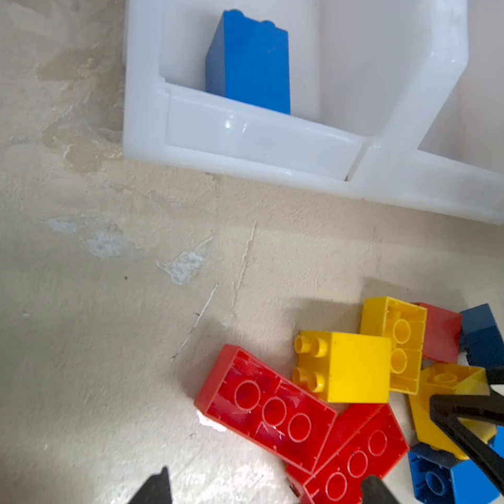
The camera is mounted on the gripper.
Query: Would cropping away the right half of this picture keep the yellow brick at (344, 363) in view?
Result: no
Query: If the yellow brick at (344, 363) rolls and bumps the red lego at (247, 397), does the red lego at (247, 397) get pushed right or left as the camera sees it?
Result: left
